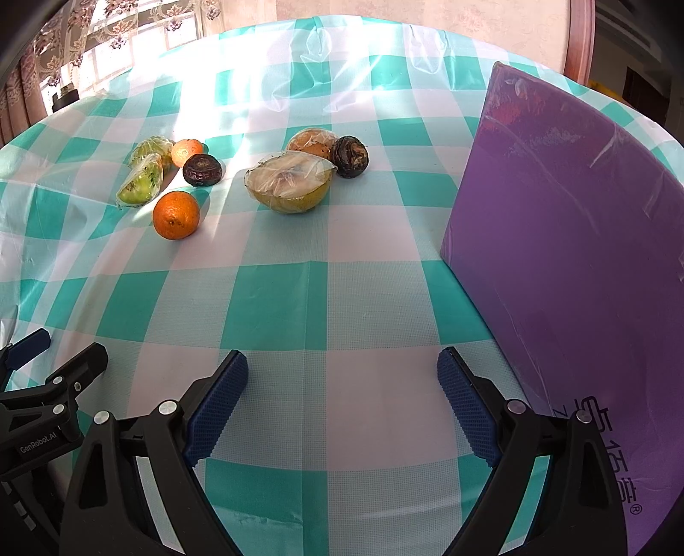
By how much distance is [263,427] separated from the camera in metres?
0.10

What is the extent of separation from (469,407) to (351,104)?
1.146 ft

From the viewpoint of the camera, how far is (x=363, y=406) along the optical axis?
0.11 metres

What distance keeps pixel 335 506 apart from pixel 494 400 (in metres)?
0.07

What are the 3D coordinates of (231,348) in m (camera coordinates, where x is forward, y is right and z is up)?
(0.124, -0.057, -0.033)

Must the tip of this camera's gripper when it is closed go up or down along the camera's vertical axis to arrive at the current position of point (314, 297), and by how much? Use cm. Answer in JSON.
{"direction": "up", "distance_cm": 2.9}

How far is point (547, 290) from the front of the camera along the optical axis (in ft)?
0.26

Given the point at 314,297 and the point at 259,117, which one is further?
the point at 259,117

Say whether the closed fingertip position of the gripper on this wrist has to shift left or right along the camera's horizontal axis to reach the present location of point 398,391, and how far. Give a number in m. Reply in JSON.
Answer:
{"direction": "right", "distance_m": 0.024}

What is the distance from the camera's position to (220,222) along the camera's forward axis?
0.609ft

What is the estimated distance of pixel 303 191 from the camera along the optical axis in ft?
0.53

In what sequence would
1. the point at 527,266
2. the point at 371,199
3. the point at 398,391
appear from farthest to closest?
the point at 371,199
the point at 398,391
the point at 527,266

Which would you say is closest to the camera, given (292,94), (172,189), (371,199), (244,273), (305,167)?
(244,273)

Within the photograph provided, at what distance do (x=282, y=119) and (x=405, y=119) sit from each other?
157 mm

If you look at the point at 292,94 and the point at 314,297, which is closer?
the point at 314,297

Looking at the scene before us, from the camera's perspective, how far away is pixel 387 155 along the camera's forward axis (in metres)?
0.24

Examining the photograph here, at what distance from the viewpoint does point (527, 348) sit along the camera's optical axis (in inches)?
3.75

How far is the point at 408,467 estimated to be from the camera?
0.292 ft

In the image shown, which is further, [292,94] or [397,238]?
[292,94]

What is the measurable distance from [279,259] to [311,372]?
0.244 ft

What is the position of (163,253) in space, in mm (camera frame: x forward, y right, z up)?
(168, -139, 23)

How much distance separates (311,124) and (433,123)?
0.15 metres

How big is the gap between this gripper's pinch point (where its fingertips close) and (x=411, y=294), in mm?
49

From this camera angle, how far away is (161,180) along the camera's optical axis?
8.45 inches

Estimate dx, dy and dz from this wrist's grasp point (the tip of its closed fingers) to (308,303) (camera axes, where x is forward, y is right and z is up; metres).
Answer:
(0.011, -0.020, 0.026)

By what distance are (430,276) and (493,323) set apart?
0.153ft

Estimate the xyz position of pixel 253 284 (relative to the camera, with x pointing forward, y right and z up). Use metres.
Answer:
(0.148, -0.052, 0.000)
